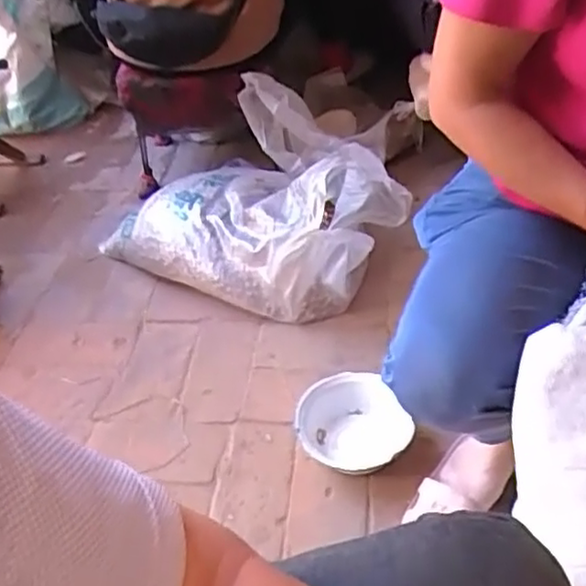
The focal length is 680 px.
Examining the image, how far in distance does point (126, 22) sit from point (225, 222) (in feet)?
1.251

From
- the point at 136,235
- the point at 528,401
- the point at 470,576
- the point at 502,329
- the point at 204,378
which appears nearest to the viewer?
the point at 470,576

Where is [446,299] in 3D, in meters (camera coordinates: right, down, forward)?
(0.159, 0.007, 0.696)

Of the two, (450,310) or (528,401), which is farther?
(450,310)

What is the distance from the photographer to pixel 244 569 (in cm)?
34.4

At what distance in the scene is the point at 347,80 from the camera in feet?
5.778

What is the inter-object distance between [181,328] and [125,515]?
37.85 inches

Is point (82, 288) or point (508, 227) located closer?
point (508, 227)

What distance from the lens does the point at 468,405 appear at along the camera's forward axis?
2.108 feet

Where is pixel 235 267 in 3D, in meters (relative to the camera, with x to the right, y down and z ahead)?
(-0.103, -0.046, 1.222)

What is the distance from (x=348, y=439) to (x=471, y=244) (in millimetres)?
434

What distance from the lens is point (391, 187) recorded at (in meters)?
1.238

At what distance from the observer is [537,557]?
0.410 m

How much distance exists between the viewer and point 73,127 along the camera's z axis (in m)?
1.771

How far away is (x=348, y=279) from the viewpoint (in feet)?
4.176

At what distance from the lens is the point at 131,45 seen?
1167 millimetres

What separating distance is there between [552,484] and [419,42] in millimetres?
1192

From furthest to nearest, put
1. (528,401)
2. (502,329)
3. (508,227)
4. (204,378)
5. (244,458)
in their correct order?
(204,378) > (244,458) > (508,227) > (502,329) > (528,401)

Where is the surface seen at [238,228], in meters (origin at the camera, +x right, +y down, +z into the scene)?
(-0.100, -0.119, 1.248)

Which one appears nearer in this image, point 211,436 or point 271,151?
point 211,436

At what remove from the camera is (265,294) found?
1203 mm

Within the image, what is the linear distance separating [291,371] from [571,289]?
1.813ft

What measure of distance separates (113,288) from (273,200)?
0.367 metres
